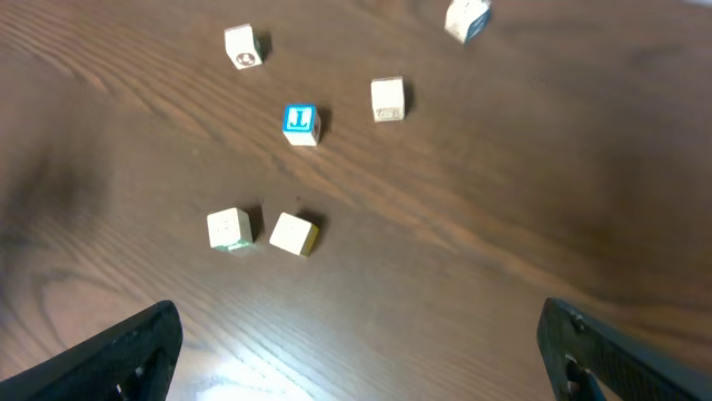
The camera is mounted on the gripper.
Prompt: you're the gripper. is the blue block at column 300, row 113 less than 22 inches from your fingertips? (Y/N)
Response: Y.

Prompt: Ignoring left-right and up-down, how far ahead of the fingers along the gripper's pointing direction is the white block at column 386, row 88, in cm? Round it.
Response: Roughly 29 centimeters.

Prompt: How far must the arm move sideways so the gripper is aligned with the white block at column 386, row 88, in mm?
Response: Roughly 31 millimeters to the right for the white block at column 386, row 88.

